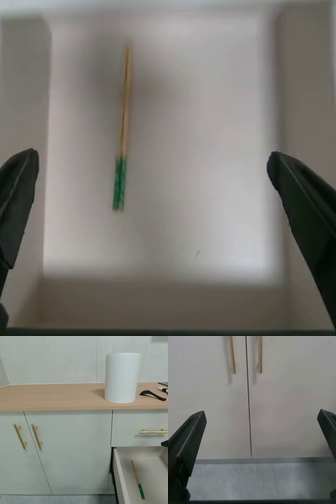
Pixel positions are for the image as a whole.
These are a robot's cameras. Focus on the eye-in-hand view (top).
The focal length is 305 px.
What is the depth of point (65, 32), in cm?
43.2
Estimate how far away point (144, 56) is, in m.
0.42
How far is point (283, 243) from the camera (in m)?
0.38
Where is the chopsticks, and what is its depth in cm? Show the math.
Location: (122, 131)
Edges: (117, 210), (130, 44)
Size in the image = √((130 − 117)² + (210 − 44)²) = 167 px
True size ≈ 23.3 cm
Depth = focal length × true size / size in the image = 305 × 23.3 / 167 = 42.6 cm
